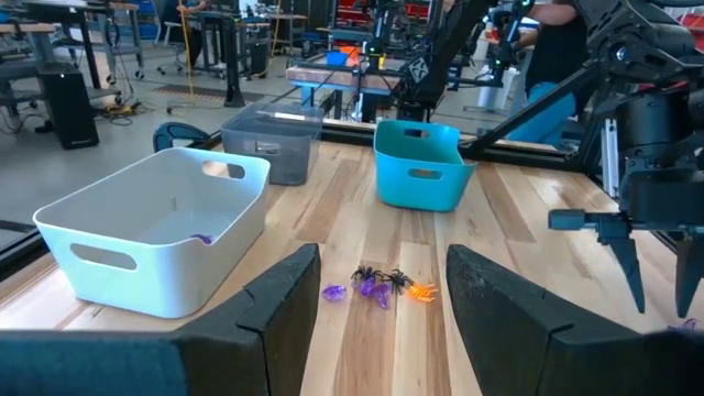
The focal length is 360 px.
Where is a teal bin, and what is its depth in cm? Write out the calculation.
Position in the image: (424, 174)
Edges: (377, 160), (472, 172)
Size in the image = √((472 - 377)² + (172 - 160)²) = 96 px
Real size ≈ 12.7 cm
Distance from the camera = focal length · real size / size in the image = 360 · 12.7 / 96 = 47.6 cm
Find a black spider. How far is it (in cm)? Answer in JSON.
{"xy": [397, 278], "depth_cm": 37.2}
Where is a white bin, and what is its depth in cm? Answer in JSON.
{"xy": [169, 196], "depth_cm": 44.3}
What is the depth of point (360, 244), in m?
0.428
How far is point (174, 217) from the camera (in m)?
0.442
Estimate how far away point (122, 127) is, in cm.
341.8
